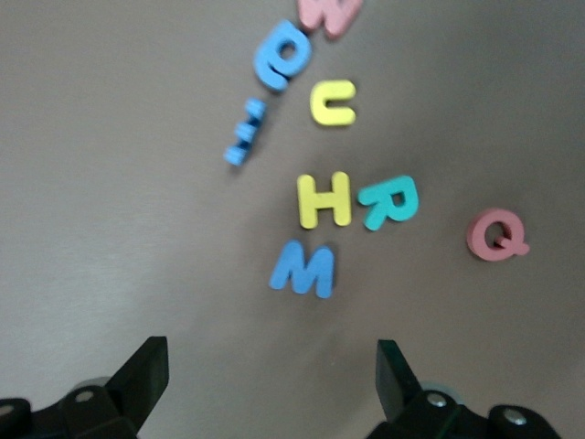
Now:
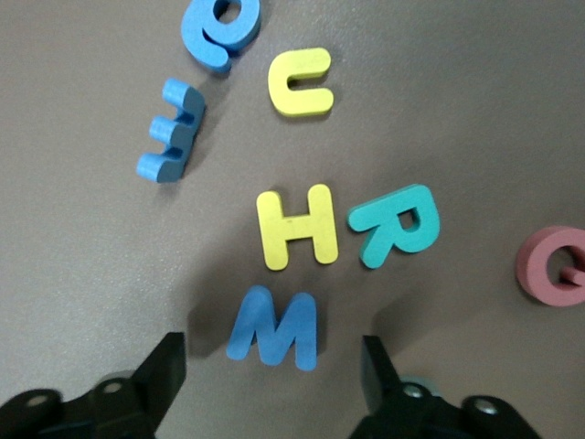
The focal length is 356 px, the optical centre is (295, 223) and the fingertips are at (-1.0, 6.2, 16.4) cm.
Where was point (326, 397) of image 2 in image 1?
[335, 317]
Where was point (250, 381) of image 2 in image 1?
[285, 304]
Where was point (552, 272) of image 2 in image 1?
[489, 238]
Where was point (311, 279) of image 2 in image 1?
[330, 235]
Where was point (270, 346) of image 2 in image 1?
[300, 281]
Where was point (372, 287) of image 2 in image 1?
[371, 243]
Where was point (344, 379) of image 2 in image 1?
[348, 305]
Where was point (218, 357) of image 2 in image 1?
[262, 287]
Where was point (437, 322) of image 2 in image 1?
[413, 270]
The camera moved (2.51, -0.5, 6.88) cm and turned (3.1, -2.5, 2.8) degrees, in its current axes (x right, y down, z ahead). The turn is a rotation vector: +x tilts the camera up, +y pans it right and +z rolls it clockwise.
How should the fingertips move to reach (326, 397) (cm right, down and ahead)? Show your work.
Match in image 1: (335, 317)
Lens distortion: small
With the camera's turn undone = (335, 317) rotated by (-3.1, 2.5, -2.8) degrees = (357, 336)
Disparity in y = 336 - 397 = -61 px
Pixels from centre = 336 - 223 = 113 px
Depth = (focal length * move down - pixels from centre * move ahead) / disparity = (356 * (-0.5) - 113 * 6.88) / (-61) = (-178 - 777.44) / (-61) = -955.44 / (-61) = 15.7 cm
Right of the camera = (x - centre x) * depth / focal length = (326 - 295) * 15.7 / 356 = 1.4 cm
Down from the camera = (y - centre y) * depth / focal length = (397 - 223) * 15.7 / 356 = 7.7 cm
Offset = (right, down, depth) - fingertips = (1.4, 7.7, 15.7) - (-1.0, 6.2, 16.4) = (2.4, 1.5, -0.7) cm
Would the fingertips close on that exact spot? maybe
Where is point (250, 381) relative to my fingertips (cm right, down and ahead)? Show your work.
Match in image 1: (285, 304)
Lens distortion: small
With the camera's turn undone = (285, 304) rotated by (-3.1, 2.5, -2.8) degrees = (305, 325)
Disparity in y = 325 - 381 = -56 px
Pixels from centre = 325 - 223 = 102 px
Depth = (focal length * move down - pixels from centre * move ahead) / disparity = (356 * (-0.5) - 102 * 6.88) / (-56) = (-178 - 701.76) / (-56) = -879.76 / (-56) = 15.7 cm
Right of the camera = (x - centre x) * depth / focal length = (250 - 295) * 15.7 / 356 = -2.0 cm
Down from the camera = (y - centre y) * depth / focal length = (381 - 223) * 15.7 / 356 = 7.0 cm
Offset = (right, down, depth) - fingertips = (-2.0, 7.0, 15.7) - (-1.0, 6.2, 16.4) = (-1.0, 0.8, -0.7) cm
Would the fingertips close on that exact spot? yes
